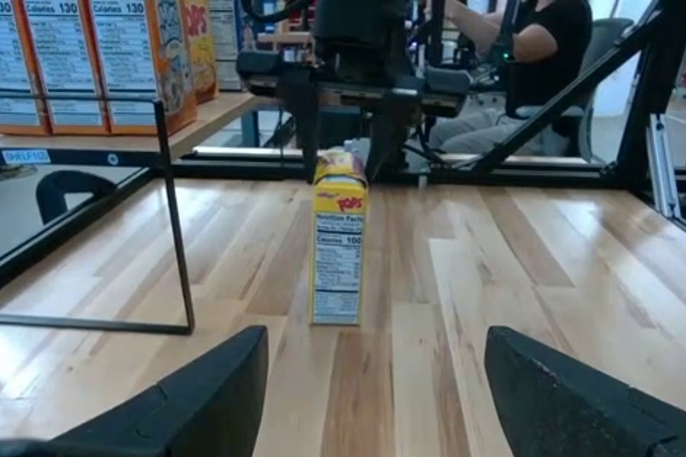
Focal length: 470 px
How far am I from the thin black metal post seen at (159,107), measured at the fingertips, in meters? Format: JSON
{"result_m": 0.263}

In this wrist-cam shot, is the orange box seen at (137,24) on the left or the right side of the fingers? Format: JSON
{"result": "left"}

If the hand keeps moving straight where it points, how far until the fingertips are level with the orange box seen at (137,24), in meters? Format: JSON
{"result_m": 0.251}

